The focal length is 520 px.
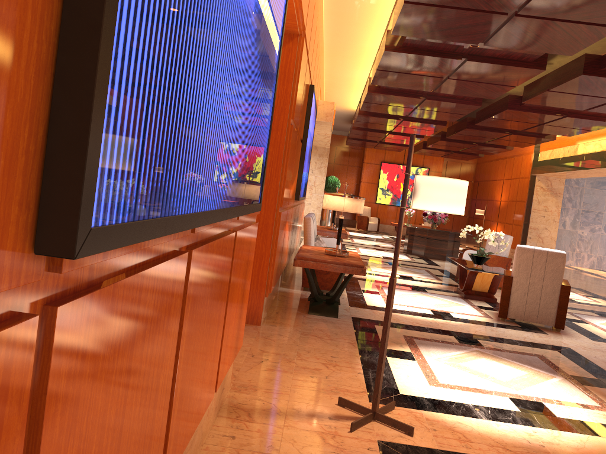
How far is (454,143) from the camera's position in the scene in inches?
622

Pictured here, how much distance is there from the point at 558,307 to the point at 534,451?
369 cm

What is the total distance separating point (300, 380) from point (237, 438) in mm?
962

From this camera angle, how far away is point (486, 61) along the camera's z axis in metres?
7.03

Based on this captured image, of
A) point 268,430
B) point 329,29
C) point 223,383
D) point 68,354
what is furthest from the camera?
point 329,29

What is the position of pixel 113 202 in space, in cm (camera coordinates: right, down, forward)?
(-29, -1, 81)

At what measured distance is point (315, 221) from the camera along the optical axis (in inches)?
299

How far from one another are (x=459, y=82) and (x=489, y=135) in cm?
558

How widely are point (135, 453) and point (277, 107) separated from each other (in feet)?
12.2

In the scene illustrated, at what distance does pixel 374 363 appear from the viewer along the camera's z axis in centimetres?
409

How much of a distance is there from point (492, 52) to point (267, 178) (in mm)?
3946

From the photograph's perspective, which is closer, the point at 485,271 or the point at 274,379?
the point at 274,379

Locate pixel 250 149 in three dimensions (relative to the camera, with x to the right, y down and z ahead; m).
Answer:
(-0.21, -0.23, 2.11)

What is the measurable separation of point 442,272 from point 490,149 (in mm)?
7059

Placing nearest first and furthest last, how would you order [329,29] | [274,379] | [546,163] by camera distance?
[274,379] < [329,29] < [546,163]

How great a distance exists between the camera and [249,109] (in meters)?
1.95

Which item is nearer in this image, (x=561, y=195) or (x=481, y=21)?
(x=481, y=21)

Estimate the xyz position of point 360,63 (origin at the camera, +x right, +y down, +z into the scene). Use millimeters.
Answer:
(1246, -3112, 11441)

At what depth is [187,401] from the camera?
181cm

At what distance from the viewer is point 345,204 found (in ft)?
18.1

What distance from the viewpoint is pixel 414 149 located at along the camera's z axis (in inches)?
798

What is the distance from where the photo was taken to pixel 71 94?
0.69 meters

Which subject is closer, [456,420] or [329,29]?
[456,420]
